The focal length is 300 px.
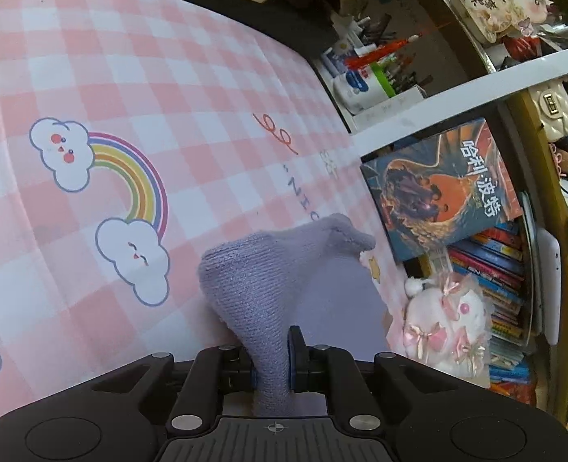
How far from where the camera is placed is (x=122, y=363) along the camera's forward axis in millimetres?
101

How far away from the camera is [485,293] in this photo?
1.699 feet

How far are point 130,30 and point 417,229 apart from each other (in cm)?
44.3

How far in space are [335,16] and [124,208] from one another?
0.589 metres

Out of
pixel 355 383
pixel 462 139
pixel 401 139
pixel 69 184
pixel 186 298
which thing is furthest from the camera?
pixel 401 139

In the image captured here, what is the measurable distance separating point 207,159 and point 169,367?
5.40 inches

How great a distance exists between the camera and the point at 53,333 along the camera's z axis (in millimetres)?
83

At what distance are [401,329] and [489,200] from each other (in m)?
0.246

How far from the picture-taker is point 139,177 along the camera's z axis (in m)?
0.141

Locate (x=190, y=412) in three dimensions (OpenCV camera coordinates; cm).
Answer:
(-2.2, 4.2, 5.9)

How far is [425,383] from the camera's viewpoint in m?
0.075

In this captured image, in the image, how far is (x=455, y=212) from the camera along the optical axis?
0.417 m

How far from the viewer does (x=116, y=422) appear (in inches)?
1.97

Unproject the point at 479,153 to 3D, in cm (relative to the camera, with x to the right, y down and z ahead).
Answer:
(30.8, -13.0, 39.9)

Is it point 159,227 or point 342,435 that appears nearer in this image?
point 342,435

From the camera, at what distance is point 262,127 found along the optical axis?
0.260m

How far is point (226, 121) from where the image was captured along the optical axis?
8.63 inches

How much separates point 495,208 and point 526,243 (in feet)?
0.487

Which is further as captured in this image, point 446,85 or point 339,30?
point 446,85

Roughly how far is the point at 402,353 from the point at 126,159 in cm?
38.8

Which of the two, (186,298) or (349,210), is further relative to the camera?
(349,210)

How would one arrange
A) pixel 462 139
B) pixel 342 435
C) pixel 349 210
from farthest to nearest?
pixel 462 139
pixel 349 210
pixel 342 435

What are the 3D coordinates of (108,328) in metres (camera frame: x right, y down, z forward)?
(-0.070, 0.038, 0.102)
